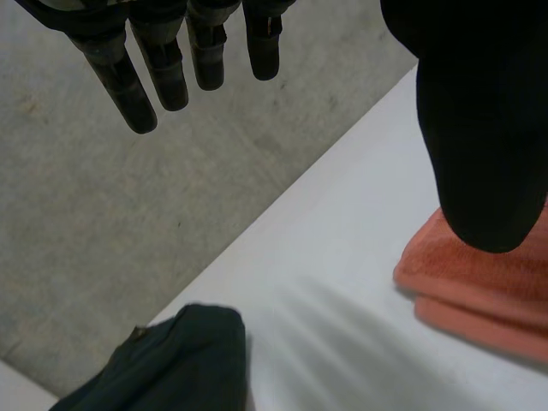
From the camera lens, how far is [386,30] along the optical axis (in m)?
0.779

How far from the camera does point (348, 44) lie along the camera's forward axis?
2.448ft

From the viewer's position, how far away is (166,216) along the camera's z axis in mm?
635

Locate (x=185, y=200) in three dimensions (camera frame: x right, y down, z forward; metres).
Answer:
(-0.172, -0.015, 0.645)

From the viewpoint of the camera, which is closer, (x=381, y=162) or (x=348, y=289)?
(x=348, y=289)

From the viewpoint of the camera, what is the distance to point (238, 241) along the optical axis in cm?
67.1

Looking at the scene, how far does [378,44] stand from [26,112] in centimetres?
72.1

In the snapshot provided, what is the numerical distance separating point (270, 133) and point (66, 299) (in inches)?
19.24

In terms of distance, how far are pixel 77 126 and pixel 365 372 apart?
1.890ft

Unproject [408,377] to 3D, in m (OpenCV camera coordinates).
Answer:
(0.091, 0.114, 0.226)

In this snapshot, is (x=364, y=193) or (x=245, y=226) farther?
(x=245, y=226)

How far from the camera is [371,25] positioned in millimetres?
763

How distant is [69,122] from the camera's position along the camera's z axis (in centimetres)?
56.2

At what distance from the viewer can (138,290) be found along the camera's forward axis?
24.73 inches

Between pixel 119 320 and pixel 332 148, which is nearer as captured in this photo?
pixel 119 320

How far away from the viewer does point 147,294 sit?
2.084 ft

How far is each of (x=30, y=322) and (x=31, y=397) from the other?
117mm

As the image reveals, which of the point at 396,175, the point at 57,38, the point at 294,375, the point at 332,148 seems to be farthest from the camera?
the point at 332,148

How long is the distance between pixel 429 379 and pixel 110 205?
1.836 ft

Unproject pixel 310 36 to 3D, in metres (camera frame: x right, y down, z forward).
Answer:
(0.075, -0.366, 0.710)

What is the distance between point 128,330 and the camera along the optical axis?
2.057 ft

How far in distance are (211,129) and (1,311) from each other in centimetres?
47.3

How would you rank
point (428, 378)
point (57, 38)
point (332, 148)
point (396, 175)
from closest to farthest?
point (428, 378) < point (396, 175) < point (57, 38) < point (332, 148)
